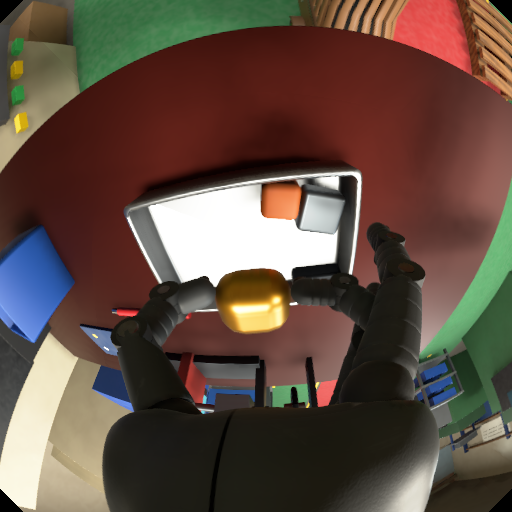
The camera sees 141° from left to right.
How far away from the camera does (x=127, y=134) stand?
0.626ft

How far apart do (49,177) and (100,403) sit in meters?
2.076

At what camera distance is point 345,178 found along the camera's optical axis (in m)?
0.204

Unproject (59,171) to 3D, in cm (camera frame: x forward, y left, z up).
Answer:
(20.6, 31.3, 13.5)

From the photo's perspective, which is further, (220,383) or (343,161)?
(220,383)

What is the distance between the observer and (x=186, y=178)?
9.01 inches

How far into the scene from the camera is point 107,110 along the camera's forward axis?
6.60 inches

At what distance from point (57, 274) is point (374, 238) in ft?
1.721

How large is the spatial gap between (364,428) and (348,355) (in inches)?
3.02

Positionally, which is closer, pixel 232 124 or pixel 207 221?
pixel 232 124

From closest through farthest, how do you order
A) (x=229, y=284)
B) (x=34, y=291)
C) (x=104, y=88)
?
(x=229, y=284), (x=104, y=88), (x=34, y=291)

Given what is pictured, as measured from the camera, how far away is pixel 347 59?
0.448 feet

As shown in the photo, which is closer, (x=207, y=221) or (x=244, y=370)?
(x=207, y=221)

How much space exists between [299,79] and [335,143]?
0.271 feet

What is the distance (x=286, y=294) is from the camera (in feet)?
0.397

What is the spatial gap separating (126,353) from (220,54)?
26.1cm

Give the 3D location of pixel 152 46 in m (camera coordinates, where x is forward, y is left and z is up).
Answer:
(0.586, 0.537, 1.088)

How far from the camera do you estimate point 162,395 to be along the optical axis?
53mm

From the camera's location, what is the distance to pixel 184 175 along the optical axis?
22.7 centimetres

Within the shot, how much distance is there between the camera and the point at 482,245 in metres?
0.260

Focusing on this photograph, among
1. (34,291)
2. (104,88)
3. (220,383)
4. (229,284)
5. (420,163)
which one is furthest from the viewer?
(220,383)

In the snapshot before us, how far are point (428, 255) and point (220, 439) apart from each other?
40.8 cm

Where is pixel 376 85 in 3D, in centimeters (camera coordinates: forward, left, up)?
(15.0, -13.5, 19.1)
